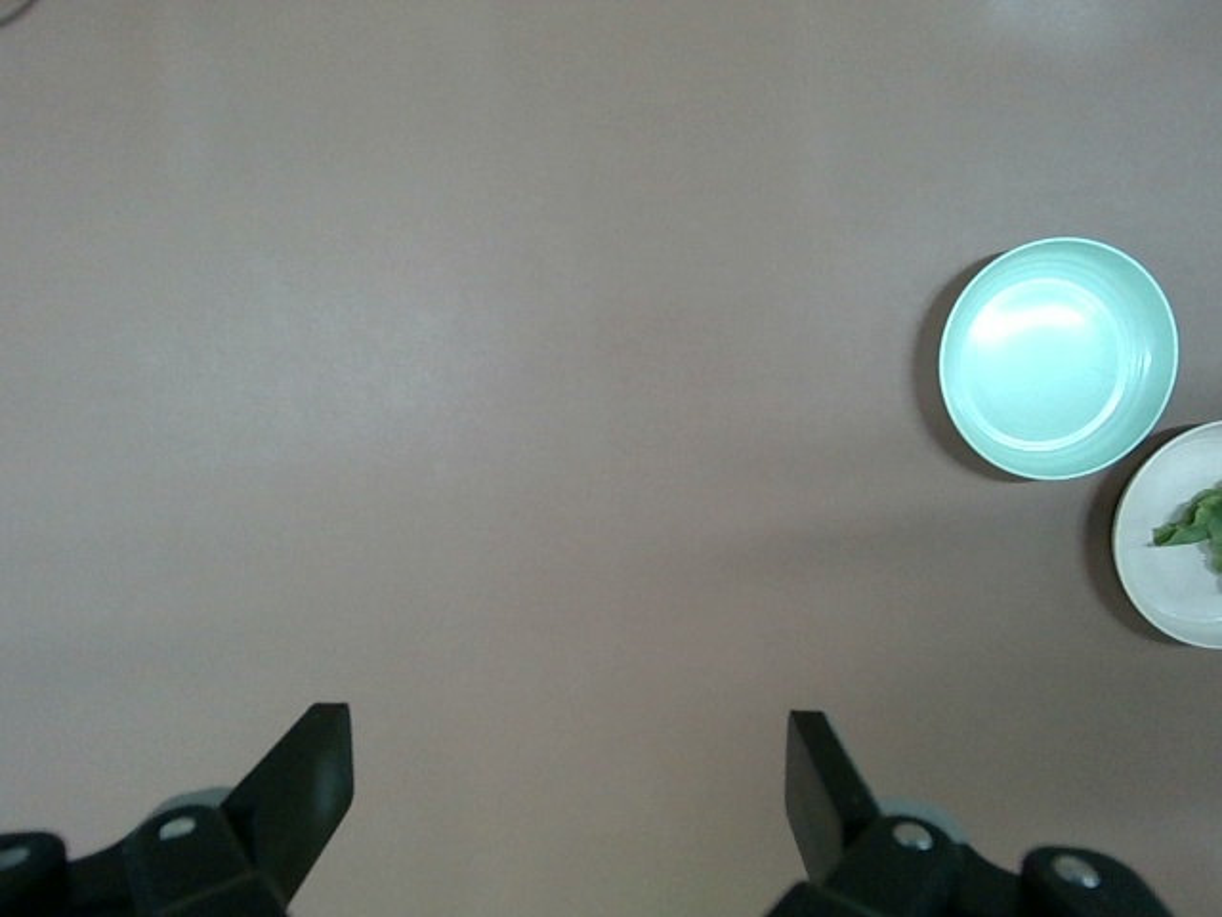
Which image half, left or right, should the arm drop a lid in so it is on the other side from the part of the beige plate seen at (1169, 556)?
left
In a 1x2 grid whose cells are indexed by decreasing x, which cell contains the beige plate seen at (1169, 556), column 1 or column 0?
column 0
